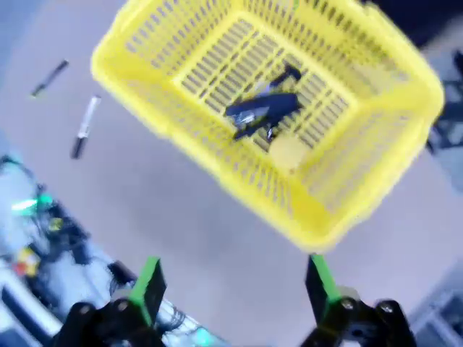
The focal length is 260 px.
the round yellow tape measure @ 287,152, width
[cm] 5.8
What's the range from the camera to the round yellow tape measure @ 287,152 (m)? 0.430
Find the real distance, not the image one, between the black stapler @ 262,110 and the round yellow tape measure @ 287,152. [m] 0.088
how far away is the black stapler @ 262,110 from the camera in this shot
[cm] 38.5
